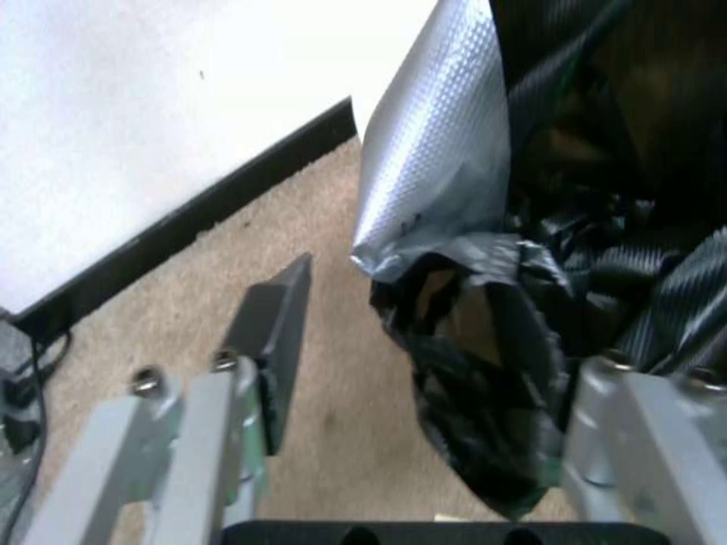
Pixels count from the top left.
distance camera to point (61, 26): 359 millimetres
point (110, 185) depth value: 465 millimetres
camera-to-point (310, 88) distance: 509 millimetres
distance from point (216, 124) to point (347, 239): 205 millimetres
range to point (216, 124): 481 millimetres
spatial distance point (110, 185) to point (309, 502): 384 millimetres
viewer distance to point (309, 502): 367 millimetres
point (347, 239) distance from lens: 499 millimetres
